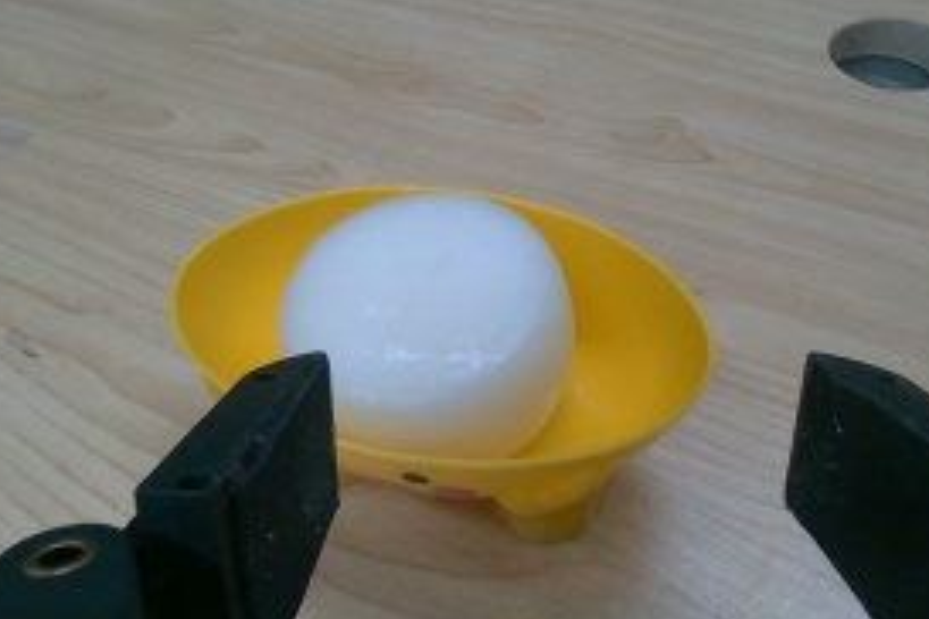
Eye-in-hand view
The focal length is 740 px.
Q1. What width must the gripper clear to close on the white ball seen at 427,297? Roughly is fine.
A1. 62 mm

